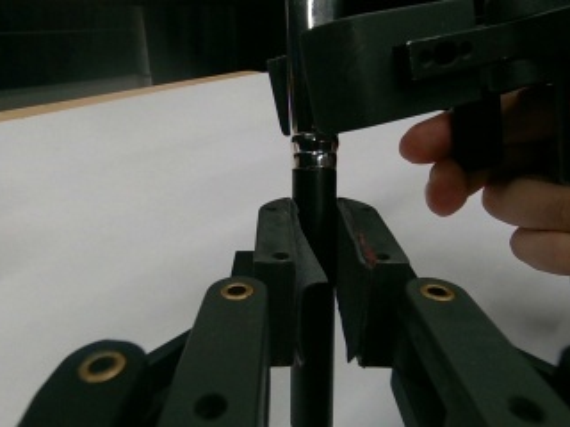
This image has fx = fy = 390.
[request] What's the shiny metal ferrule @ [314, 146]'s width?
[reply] 0.4 inches
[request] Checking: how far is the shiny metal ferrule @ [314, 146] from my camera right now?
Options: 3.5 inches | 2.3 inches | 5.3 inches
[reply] 3.5 inches
